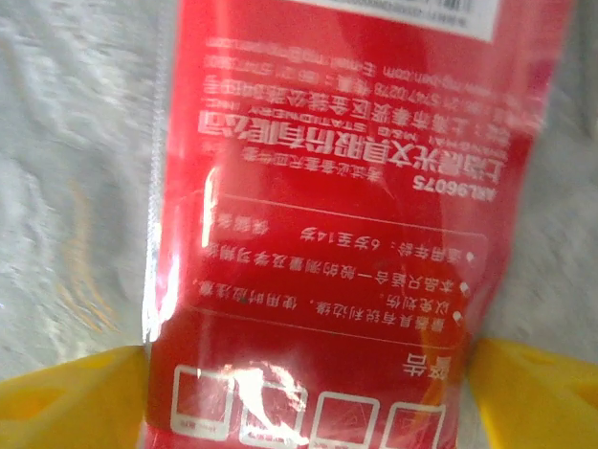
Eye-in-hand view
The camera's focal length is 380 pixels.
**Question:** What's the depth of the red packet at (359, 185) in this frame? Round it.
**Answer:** about 8 centimetres

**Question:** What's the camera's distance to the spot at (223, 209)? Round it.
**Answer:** about 8 centimetres

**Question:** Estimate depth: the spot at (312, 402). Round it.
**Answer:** about 8 centimetres

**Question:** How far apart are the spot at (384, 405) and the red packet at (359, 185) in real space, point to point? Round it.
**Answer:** about 5 centimetres

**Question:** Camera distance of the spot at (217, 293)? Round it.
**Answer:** about 8 centimetres

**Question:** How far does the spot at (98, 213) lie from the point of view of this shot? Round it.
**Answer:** about 9 centimetres

